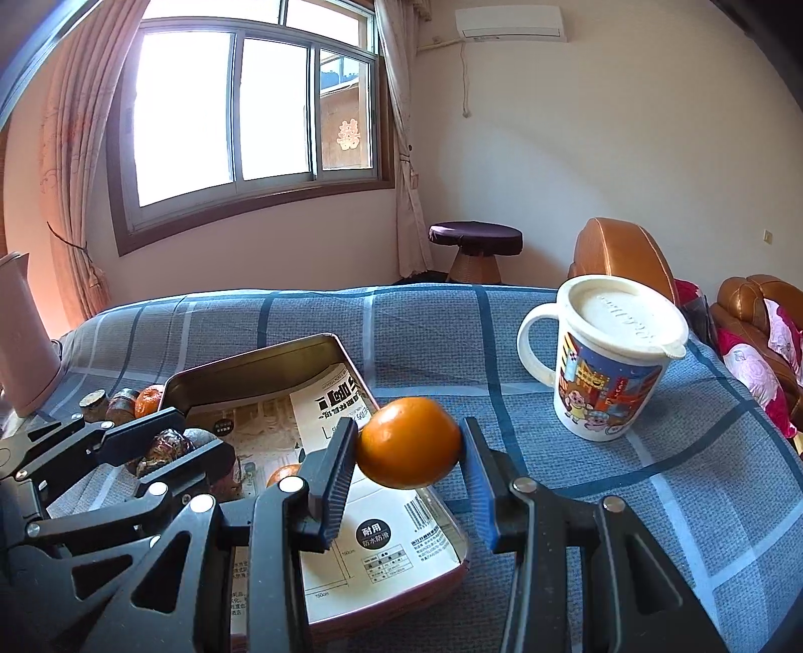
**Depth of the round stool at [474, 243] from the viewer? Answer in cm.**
Somewhere near 173.7 cm.

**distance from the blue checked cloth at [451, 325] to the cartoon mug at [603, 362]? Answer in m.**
Looks like 0.138 m.

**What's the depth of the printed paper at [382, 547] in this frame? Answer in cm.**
About 13.8 cm from the camera.

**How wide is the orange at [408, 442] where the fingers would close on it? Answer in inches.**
Somewhere near 1.4 in.

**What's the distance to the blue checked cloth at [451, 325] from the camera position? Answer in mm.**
266 mm.

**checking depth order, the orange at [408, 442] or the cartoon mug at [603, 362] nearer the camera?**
Pretty sure it's the orange.

